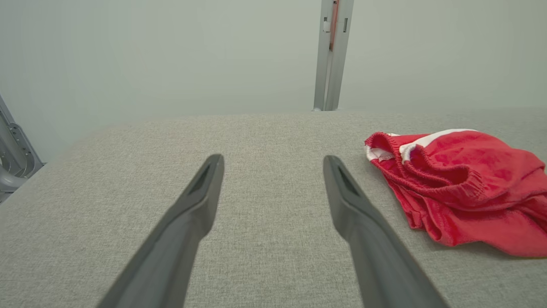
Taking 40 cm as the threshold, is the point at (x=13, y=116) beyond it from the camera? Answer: yes
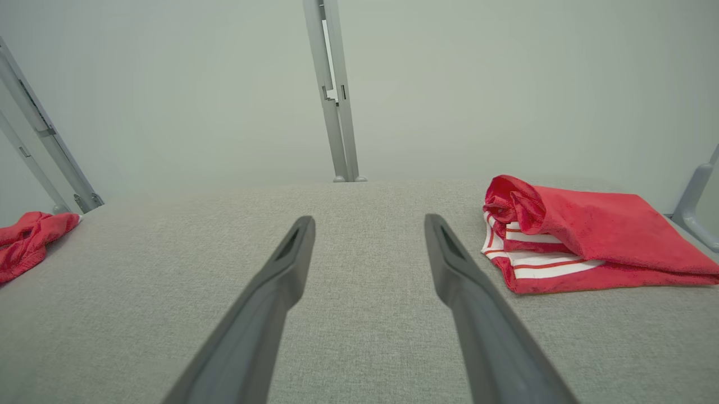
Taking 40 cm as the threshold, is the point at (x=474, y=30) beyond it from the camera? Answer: yes
